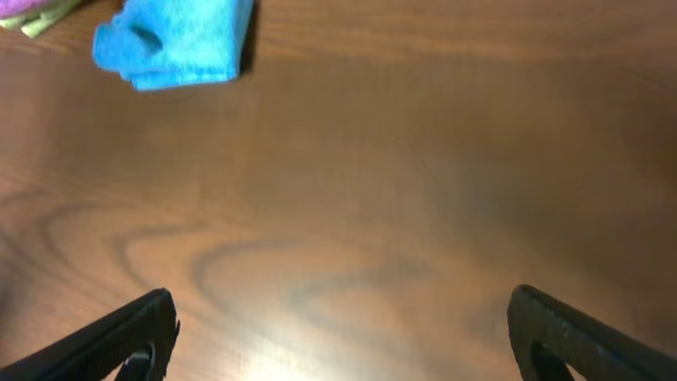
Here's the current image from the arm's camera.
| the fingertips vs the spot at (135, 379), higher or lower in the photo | higher |
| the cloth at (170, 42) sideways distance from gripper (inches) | left: 7 |
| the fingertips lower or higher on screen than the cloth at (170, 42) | lower |
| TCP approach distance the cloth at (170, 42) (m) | 0.31 |
